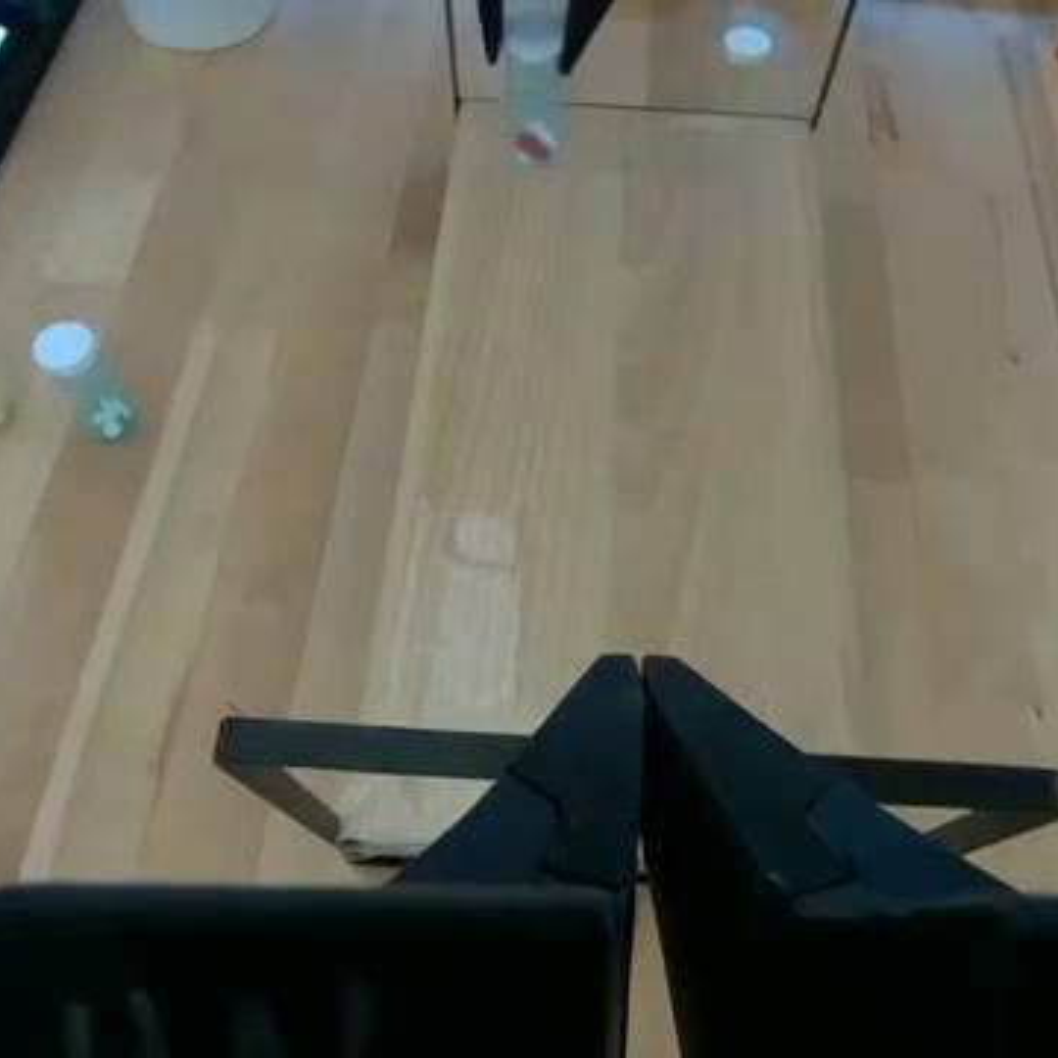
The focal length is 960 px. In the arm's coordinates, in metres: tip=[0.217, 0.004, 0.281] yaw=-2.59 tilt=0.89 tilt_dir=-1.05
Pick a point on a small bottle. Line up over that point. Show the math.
Small bottle: at (66, 351)
Where the gripper would land: (557, 985)
Error right in the image: about -0.220 m
Error up in the image: about 0.247 m
Image right, in the arm's axes = (cos(yaw), sin(yaw)) = (cos(-2.59), sin(-2.59)) = (-0.852, -0.524)
Image up, in the arm's axes = (-sin(yaw), cos(yaw)) = (0.524, -0.852)
Move = error right * image right + error up * image up = -0.220 * (-0.852, -0.524) + 0.247 * (0.524, -0.852) = (0.317, -0.095) m
New position = tip + move = (0.217, 0.004) + (0.317, -0.095) = (0.534, -0.091) m
Length of the move = sqrt(0.317^2 + (-0.095)^2) = 0.331 m
Lined up before the move (within 0.02 m)? 0.331 >= 0.02, so no
